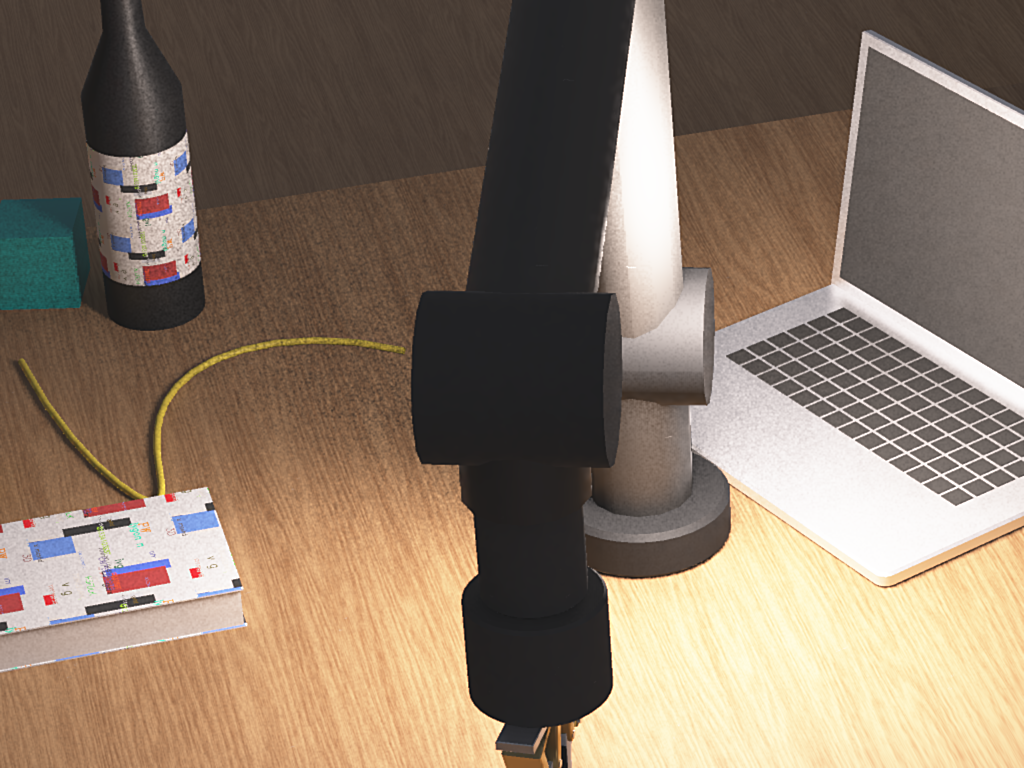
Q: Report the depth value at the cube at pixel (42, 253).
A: 3.05 meters
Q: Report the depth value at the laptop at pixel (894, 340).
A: 2.93 meters
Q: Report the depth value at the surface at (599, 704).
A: 2.19 meters
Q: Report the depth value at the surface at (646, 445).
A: 2.68 meters
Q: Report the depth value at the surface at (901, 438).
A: 2.82 meters
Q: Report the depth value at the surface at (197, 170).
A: 4.80 meters
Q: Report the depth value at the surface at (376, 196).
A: 3.20 meters
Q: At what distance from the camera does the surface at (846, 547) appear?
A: 2.70 meters
